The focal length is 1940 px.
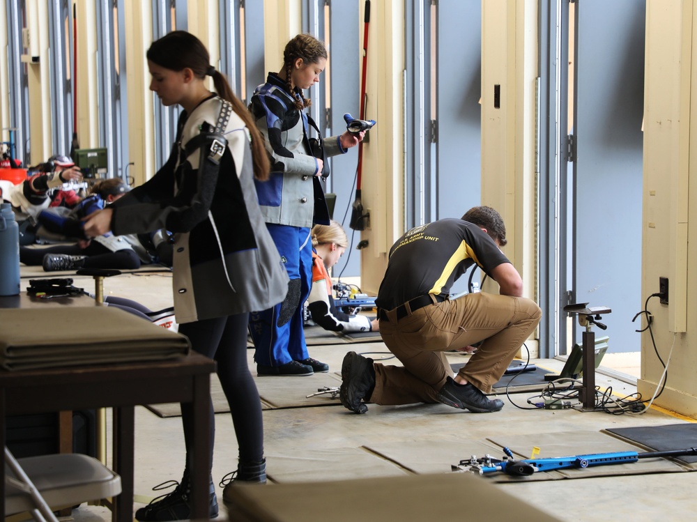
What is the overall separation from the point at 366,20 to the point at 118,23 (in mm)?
14496

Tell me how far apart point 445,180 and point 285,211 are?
5125 mm

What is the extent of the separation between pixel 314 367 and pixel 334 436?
2.35 m

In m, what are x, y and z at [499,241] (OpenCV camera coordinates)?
(0.64, -0.08, 8.22)

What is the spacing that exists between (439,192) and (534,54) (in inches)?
133

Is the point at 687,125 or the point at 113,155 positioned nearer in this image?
the point at 687,125

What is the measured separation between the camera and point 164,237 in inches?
628

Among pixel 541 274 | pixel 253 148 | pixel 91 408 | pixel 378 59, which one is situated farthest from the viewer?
pixel 378 59

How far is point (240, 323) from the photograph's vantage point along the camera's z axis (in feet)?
16.4

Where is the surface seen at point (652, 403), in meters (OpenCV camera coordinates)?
(1.26, 0.59, 8.01)

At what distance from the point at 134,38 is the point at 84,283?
30.0 ft

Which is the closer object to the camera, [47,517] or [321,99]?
[47,517]

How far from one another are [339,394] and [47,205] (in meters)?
9.91

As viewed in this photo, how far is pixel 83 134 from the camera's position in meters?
31.2

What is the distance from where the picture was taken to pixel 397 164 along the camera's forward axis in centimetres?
1382

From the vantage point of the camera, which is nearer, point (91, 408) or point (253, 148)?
point (91, 408)

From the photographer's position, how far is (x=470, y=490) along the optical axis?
204 centimetres

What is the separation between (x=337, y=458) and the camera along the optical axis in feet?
20.7

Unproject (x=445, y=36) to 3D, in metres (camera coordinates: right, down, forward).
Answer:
(0.66, -1.54, 13.30)

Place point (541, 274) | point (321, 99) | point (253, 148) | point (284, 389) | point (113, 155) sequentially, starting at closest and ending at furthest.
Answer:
1. point (253, 148)
2. point (284, 389)
3. point (541, 274)
4. point (321, 99)
5. point (113, 155)

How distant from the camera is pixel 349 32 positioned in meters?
16.4

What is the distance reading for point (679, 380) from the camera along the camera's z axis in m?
7.77

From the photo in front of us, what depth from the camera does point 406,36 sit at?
13.5m
